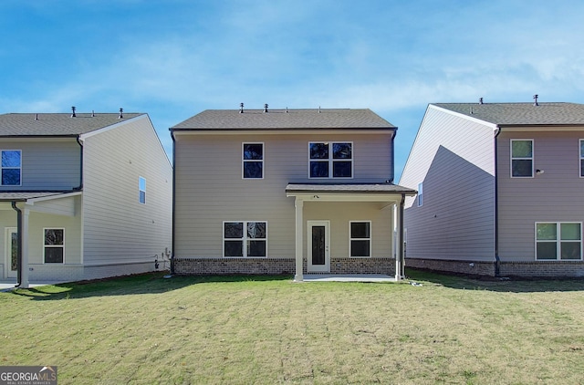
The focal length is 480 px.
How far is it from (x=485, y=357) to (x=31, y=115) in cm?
2032

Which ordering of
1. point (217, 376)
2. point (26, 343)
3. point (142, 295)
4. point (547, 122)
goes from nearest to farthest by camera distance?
1. point (217, 376)
2. point (26, 343)
3. point (142, 295)
4. point (547, 122)

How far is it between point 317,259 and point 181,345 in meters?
10.2

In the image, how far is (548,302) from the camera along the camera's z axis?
10.7 m

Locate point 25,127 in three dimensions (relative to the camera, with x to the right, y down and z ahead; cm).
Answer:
(-1004, -245, 1798)

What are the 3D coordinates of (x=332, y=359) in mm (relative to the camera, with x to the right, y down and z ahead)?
(606, 2498, 7137)

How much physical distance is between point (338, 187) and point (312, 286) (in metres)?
3.88

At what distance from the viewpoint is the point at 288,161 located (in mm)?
17875

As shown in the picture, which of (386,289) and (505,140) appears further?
(505,140)

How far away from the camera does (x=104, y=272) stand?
18266mm

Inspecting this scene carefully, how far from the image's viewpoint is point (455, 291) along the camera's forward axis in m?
12.7

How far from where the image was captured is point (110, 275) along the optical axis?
18750 mm

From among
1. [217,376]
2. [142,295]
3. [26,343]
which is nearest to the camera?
[217,376]

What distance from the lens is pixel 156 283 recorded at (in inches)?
608

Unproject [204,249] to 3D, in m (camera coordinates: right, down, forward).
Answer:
(-3.23, 2.11, 17.70)

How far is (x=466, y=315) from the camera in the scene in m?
9.56

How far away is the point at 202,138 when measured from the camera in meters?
18.0

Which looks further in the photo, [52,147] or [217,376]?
[52,147]

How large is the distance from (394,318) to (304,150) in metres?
9.64

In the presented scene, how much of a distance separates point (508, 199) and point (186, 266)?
38.2ft

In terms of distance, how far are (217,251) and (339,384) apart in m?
11.8

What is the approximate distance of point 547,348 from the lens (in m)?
7.47

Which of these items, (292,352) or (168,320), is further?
(168,320)
